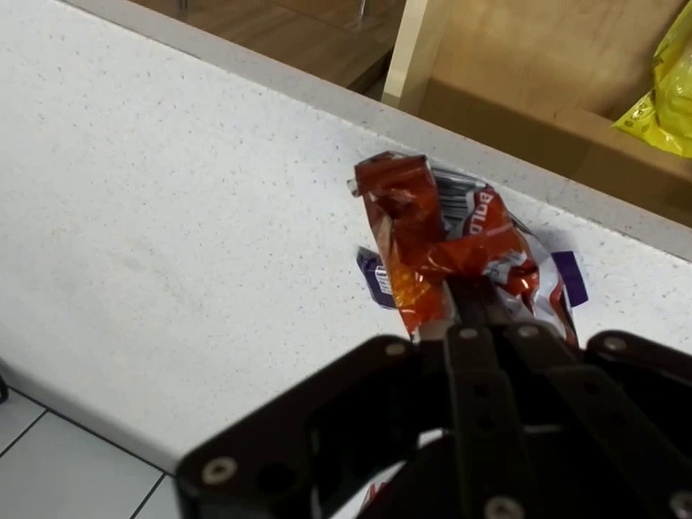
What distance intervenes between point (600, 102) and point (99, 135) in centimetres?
37.6

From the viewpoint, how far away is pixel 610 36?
372 mm

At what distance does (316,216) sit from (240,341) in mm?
172

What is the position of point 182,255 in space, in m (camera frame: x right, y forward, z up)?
(-0.132, 0.438, 0.003)

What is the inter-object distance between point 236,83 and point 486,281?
0.223m

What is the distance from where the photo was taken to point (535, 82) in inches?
16.07

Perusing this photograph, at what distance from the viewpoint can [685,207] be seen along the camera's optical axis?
407 mm

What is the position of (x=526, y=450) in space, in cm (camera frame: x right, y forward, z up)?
(2.8, 8.2, -3.0)

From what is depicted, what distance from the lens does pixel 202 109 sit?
341mm

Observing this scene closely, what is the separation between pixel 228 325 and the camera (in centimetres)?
46.5

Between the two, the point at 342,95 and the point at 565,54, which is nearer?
the point at 342,95

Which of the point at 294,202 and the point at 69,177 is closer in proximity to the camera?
the point at 294,202

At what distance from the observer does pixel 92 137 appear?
0.401 metres

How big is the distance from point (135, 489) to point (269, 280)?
0.474 metres

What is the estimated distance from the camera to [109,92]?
367 mm

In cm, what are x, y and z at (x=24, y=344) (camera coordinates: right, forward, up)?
(-39.7, 67.6, -10.5)

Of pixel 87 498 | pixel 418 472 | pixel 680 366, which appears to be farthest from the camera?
pixel 87 498

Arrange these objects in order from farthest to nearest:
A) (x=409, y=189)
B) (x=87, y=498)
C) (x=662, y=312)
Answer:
(x=87, y=498), (x=662, y=312), (x=409, y=189)

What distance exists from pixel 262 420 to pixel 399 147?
0.226 m

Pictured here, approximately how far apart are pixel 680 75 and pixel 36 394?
32.83 inches

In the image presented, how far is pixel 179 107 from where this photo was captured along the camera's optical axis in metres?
0.348

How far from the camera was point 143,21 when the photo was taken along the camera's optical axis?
345 millimetres
